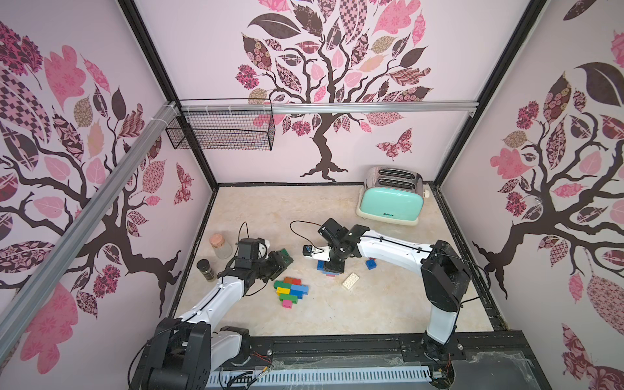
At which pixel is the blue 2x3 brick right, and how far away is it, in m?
(299, 294), 0.850 m
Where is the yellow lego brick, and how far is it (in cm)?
(279, 291), 85.2 cm
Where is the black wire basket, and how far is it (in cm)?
(219, 125), 96.8 cm
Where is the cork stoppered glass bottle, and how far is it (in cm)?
(222, 248), 91.7 cm
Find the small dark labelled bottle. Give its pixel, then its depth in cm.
(203, 265), 83.8 cm
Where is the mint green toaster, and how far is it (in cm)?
(395, 195), 95.7 cm
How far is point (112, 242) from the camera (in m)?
0.656
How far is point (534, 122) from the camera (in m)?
0.733
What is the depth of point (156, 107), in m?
0.844
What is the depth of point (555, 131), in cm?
66.9
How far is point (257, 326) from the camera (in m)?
0.805
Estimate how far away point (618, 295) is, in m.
0.535
